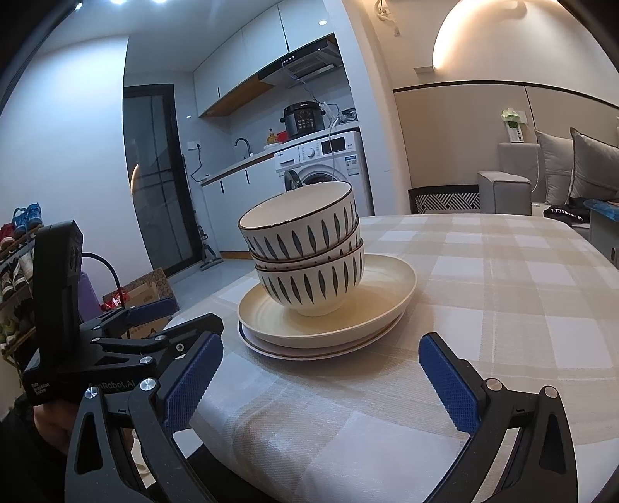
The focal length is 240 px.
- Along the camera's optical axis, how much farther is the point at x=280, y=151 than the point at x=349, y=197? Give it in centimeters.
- 123.7 centimetres
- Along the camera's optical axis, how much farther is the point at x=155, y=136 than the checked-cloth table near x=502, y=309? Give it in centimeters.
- 148.8 centimetres
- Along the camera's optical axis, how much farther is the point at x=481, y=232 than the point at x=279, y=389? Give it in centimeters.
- 25.0 centimetres
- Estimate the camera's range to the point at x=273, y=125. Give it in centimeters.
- 202.6 centimetres
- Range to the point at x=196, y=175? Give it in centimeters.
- 213.0 centimetres
